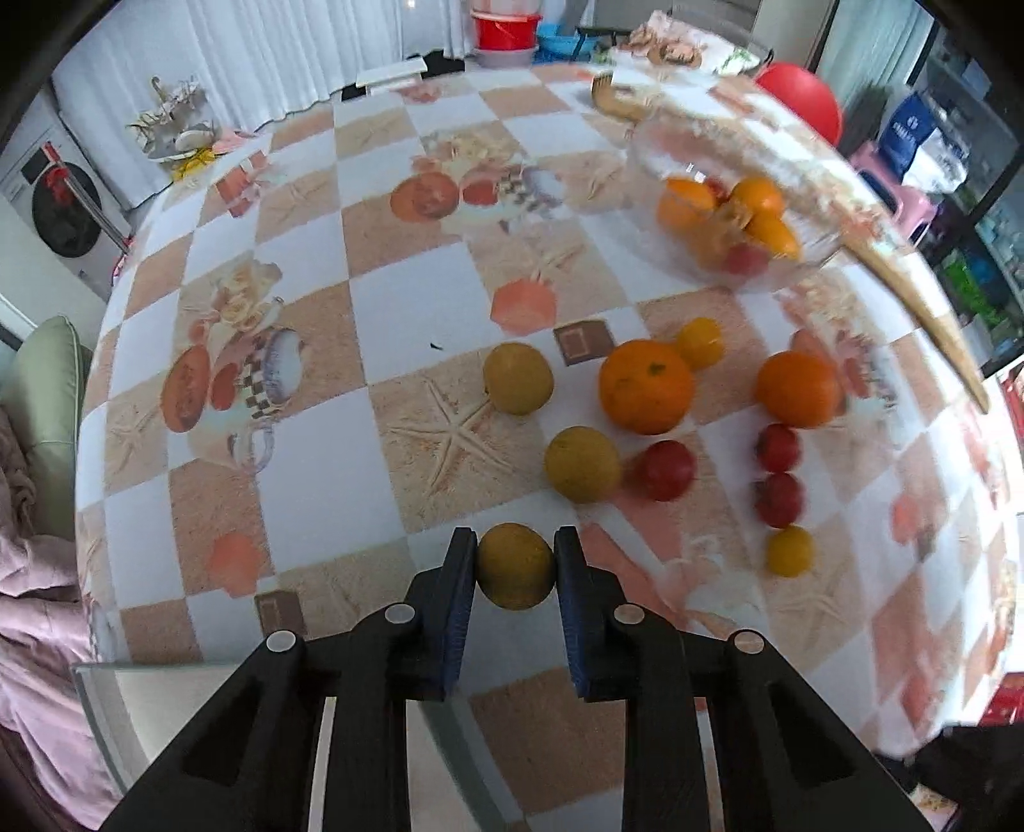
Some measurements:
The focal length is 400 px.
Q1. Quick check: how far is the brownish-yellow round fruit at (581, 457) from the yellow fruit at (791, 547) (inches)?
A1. I'd say 3.8in.

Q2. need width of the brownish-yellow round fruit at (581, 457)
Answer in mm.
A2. roughly 28mm

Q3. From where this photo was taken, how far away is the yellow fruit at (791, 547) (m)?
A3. Somewhere near 0.126m.

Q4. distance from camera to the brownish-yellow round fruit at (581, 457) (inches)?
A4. 5.2in.

